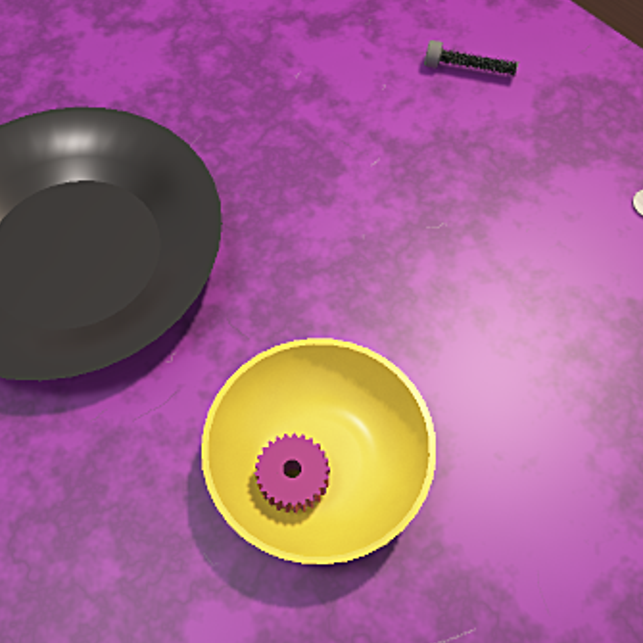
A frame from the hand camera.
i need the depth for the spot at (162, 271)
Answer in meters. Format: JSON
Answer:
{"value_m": 0.373}
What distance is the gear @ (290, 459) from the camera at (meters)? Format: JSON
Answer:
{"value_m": 0.303}
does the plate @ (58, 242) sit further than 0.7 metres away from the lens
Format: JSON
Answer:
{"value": false}
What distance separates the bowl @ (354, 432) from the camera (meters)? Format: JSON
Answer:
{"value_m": 0.330}
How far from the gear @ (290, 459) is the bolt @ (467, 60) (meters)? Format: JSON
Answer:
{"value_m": 0.290}
